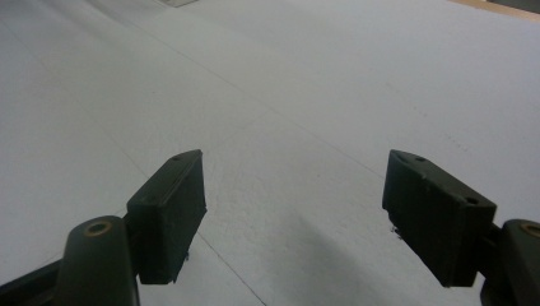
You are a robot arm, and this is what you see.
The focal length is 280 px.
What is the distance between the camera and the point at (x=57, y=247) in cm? 13.1 cm
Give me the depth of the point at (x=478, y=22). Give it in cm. 29.4 cm
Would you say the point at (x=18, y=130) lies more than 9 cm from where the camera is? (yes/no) yes
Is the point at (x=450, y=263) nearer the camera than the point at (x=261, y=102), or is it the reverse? the point at (x=450, y=263)
